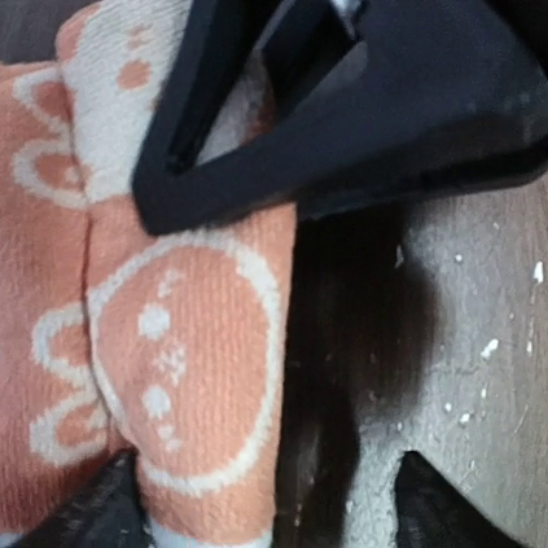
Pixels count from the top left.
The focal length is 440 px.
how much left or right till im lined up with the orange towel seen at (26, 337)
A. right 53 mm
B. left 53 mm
B

